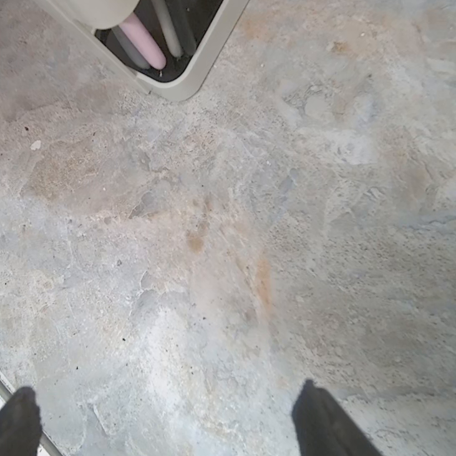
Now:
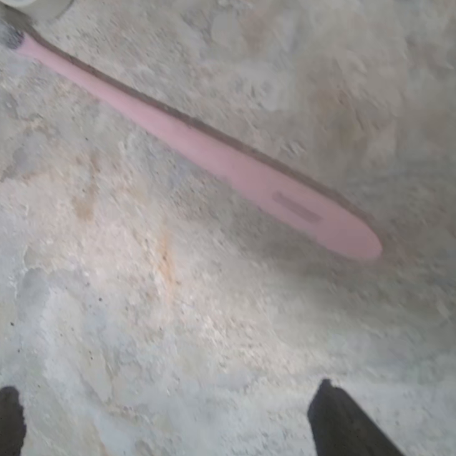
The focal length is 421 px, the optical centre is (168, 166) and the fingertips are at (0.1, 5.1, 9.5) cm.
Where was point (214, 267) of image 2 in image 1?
[306, 291]
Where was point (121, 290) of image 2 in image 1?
[223, 310]
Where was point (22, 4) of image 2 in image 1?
[167, 87]
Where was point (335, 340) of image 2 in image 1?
[421, 361]
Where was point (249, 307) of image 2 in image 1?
[338, 328]
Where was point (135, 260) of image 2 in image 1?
[236, 284]
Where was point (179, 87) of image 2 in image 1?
[279, 147]
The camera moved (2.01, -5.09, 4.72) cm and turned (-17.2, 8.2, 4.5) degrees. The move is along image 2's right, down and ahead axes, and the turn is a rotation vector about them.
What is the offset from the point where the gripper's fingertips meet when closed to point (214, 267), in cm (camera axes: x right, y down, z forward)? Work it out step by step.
Match in image 1: (306, 291)
Lens distortion: small
Without the rotation = (306, 291) rotated by (17.2, -8.2, -4.5) degrees = (242, 151)
Parallax in y = 151 − 267 = -116 px
Pixels from centre = 151 − 166 = -15 px
Depth = (focal length × move down − pixels from centre × move ahead) ÷ parallax = (421 × (-5.09) − (-15) × 4.72) ÷ (-116) = (-2142.89 − (-70.8)) ÷ (-116) = -2072.09 ÷ (-116) = 17.9 cm
Right of the camera ≈ 2.0 cm
Down from the camera ≈ 4.0 cm
Offset = (right, down, depth) − fingertips = (2.0, 4.0, 17.9) − (0.1, 5.1, 9.5) = (1.9, -1.1, 8.4) cm
Is that point where the fingertips would close? no
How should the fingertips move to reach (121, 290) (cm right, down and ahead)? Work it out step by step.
Match in image 1: (223, 310)
Lens distortion: small
Without the rotation = (223, 310) rotated by (17.2, -8.2, -4.5) degrees = (166, 176)
Parallax in y = 176 − 290 = -114 px
Pixels from centre = 176 − 166 = 10 px
Depth = (focal length × move down − pixels from centre × move ahead) ÷ parallax = (421 × (-5.09) − 10 × 4.72) ÷ (-114) = (-2142.89 − 47.2) ÷ (-114) = -2190.09 ÷ (-114) = 19.2 cm
Right of the camera ≈ -2.1 cm
Down from the camera ≈ 5.3 cm
Offset = (right, down, depth) − fingertips = (-2.1, 5.3, 19.2) − (0.1, 5.1, 9.5) = (-2.2, 0.2, 9.7) cm
Is that point where the fingertips would close? no
